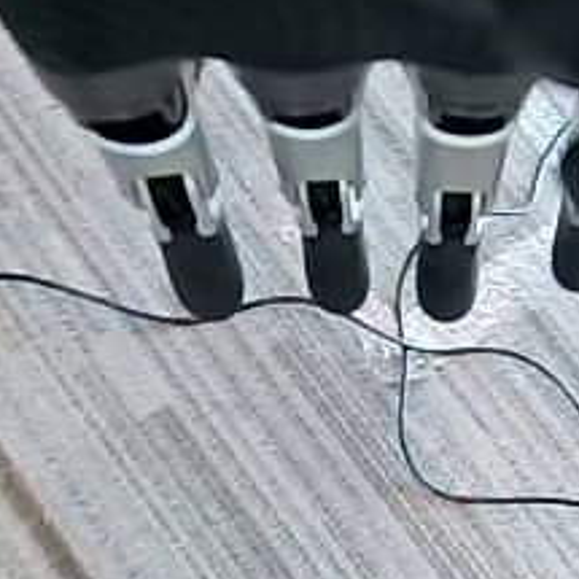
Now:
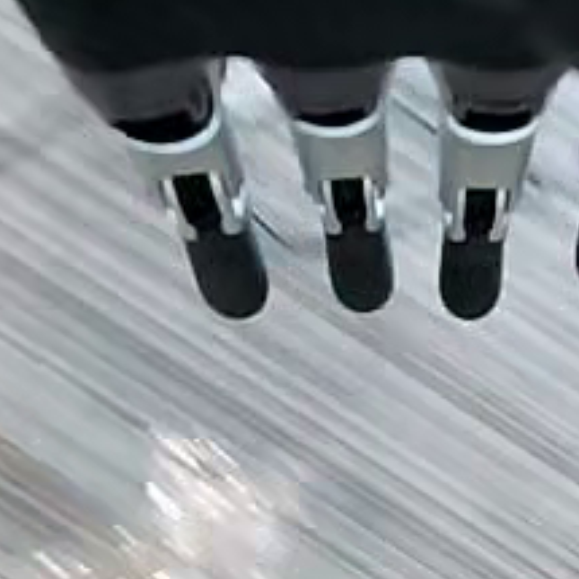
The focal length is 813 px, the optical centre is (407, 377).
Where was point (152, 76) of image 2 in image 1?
on the gripper
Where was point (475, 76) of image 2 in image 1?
on the gripper
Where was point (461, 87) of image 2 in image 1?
on the gripper
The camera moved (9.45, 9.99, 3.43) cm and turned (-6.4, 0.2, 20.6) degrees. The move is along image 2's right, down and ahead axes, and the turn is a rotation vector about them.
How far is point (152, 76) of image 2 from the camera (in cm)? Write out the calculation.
In image 1: it moves with the camera, so can't triangulate
Estimated depth ≈ 10.0 cm
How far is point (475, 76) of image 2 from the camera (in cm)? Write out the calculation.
In image 1: it moves with the camera, so can't triangulate
Estimated depth ≈ 11.2 cm
